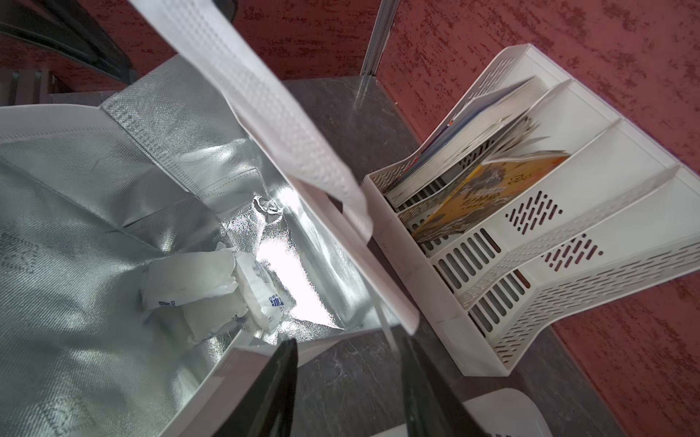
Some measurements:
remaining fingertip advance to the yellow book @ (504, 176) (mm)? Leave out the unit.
246

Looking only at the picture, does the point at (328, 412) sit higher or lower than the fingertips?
Lower.

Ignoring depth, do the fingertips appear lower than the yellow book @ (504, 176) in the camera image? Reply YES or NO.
YES.

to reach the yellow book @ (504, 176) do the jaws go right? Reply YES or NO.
YES.

